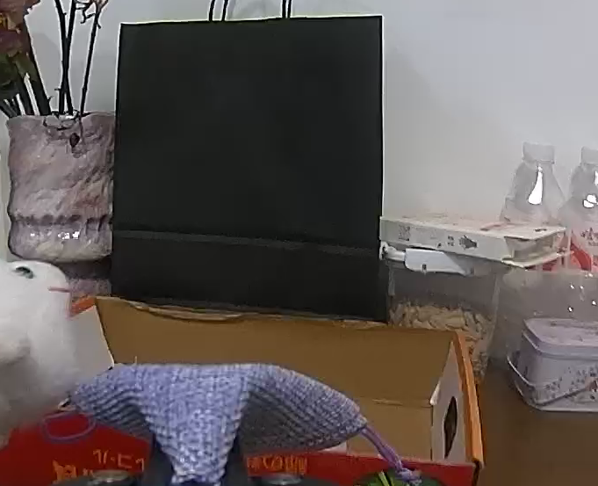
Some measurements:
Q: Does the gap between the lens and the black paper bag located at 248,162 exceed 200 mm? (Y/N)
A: Y
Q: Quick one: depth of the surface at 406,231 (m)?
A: 0.573
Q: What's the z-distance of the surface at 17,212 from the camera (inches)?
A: 23.7
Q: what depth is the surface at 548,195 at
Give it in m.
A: 0.618
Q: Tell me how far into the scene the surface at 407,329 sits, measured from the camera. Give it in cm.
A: 52.1
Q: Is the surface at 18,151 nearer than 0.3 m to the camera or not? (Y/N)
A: N
